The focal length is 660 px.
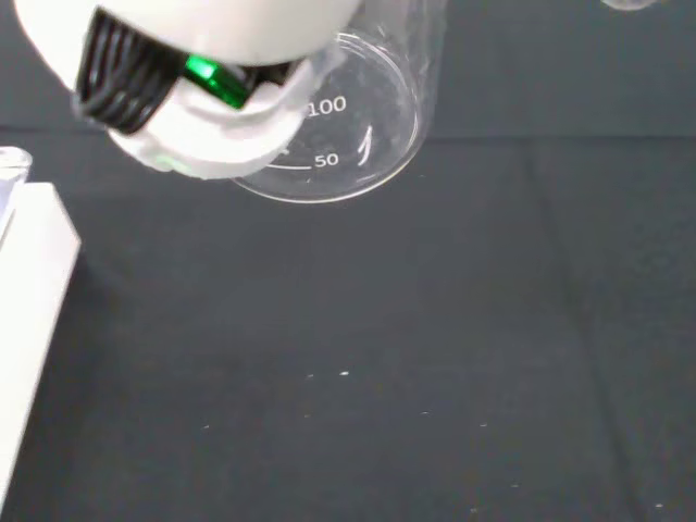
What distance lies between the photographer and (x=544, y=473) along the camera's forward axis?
32.0 cm

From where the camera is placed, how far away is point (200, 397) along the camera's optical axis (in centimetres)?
34.3

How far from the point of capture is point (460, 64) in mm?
557

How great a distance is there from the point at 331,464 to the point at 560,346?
0.144m

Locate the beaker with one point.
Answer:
(349, 120)

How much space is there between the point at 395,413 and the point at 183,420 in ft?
0.350

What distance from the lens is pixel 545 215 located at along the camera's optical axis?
0.438 metres

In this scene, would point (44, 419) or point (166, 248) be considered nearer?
point (44, 419)

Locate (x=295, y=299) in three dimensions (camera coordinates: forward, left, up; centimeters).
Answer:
(38.7, 3.3, -2.2)

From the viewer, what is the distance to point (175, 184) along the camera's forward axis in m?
0.451

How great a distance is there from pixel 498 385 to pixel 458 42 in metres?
0.344

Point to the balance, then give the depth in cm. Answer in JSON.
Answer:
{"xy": [27, 327], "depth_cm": 33.9}

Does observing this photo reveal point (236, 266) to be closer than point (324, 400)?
No

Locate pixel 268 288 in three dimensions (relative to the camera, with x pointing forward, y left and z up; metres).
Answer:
(0.392, 0.049, -0.016)

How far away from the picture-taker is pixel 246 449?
0.324 metres

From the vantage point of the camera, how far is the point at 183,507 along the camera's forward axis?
0.306m

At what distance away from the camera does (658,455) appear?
1.073 feet

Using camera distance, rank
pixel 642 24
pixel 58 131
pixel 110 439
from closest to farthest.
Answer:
pixel 110 439 < pixel 58 131 < pixel 642 24

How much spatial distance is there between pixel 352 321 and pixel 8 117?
31.4 cm
